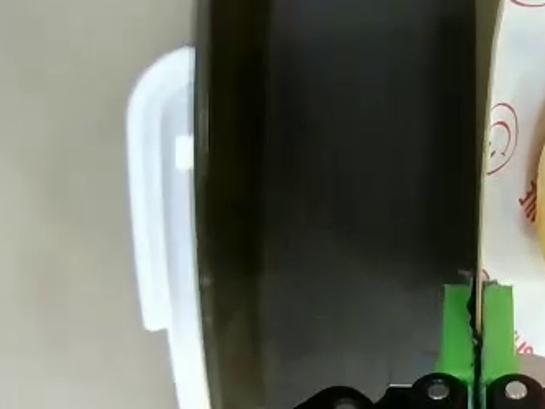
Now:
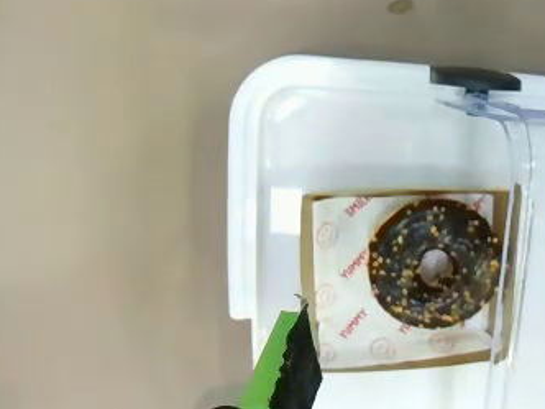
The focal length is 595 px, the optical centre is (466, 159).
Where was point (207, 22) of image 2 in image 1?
[98, 8]
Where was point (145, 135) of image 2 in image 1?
[40, 137]
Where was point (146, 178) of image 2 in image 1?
[46, 183]
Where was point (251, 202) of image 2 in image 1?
[157, 210]
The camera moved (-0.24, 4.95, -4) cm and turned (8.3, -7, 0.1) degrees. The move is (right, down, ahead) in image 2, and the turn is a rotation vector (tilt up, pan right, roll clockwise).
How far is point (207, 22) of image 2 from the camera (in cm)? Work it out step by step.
Match in image 1: (98, 8)
Lens distortion: too large to triangulate
Depth ≈ 36.9 cm
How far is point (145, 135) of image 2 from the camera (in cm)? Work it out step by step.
Match in image 1: (40, 137)
Lens distortion: too large to triangulate
Depth ≈ 37.2 cm
